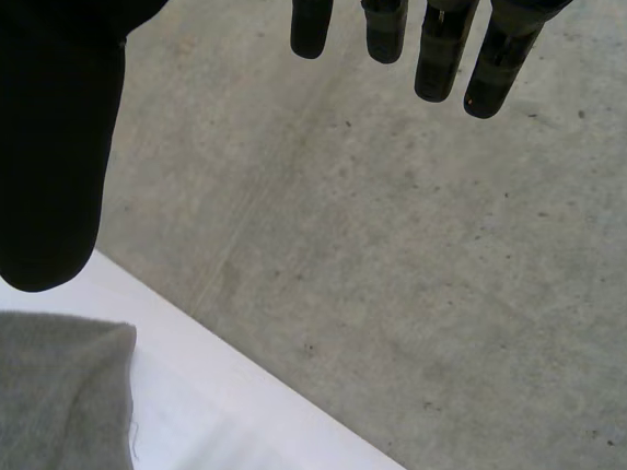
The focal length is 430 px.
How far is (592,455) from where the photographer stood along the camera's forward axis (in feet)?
2.095

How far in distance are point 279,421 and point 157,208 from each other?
16.60 inches

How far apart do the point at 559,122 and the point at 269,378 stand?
0.592 m

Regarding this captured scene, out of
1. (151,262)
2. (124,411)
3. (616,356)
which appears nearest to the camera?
(124,411)

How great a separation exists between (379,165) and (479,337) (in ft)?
0.998

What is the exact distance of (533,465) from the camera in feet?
2.148

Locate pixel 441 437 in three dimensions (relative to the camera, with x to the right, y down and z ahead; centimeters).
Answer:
(19.9, 31.6, 68.1)

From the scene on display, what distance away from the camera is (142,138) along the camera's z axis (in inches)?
30.49

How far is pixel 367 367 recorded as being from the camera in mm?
701

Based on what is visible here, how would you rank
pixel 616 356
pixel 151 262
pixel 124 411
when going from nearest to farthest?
pixel 124 411 → pixel 616 356 → pixel 151 262

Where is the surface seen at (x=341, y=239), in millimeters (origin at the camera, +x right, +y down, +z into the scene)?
(46, 8, 703)

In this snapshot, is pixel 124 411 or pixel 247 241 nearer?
pixel 124 411

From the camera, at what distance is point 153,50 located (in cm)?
76.5

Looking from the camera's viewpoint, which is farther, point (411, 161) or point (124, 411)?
point (411, 161)

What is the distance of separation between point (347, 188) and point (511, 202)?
246mm

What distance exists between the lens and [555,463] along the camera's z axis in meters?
0.649

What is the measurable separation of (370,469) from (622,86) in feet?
2.156

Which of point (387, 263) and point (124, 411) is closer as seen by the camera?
point (124, 411)

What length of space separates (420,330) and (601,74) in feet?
1.480

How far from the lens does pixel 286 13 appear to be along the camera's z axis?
70.9 cm

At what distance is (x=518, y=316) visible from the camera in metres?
0.652

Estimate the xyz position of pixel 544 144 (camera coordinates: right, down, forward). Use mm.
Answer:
(336, -132, 635)

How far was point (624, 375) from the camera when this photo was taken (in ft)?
2.055
